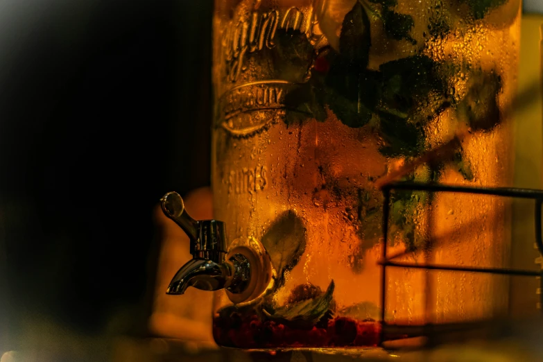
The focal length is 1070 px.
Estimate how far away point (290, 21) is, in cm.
58.0
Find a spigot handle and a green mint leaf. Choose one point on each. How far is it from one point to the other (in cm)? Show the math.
Spigot handle: at (179, 214), depth: about 57.5 cm
Green mint leaf: at (285, 243), depth: about 57.3 cm
Gap across the image: about 5.9 cm
Depth gap = 57.5 - 57.3 = 0.2 cm
Straight-line distance = sqrt(gap across the image^2 + depth gap^2) = sqrt(5.9^2 + 0.2^2) = 5.9 cm
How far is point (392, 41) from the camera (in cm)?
55.0
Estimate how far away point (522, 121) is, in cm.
57.9
